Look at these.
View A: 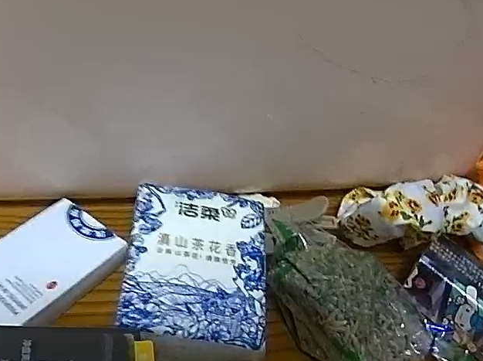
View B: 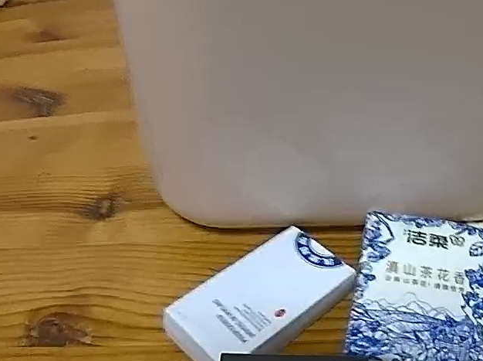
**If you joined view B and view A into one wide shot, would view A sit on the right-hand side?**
yes

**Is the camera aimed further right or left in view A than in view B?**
right

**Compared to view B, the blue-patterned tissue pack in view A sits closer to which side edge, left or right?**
left

